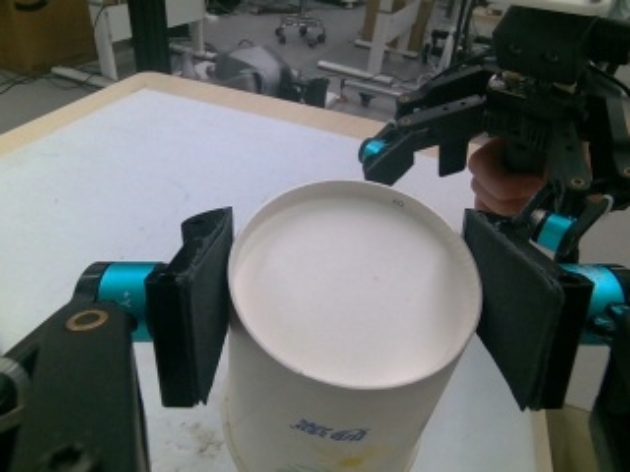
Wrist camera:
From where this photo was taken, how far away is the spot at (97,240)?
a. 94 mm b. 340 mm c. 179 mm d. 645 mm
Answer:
b. 340 mm
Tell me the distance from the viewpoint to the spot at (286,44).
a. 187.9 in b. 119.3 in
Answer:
b. 119.3 in
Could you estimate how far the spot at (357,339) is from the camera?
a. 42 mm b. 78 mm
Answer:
b. 78 mm
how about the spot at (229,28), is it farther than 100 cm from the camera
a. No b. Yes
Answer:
b. Yes
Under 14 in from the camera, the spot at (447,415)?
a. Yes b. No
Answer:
a. Yes
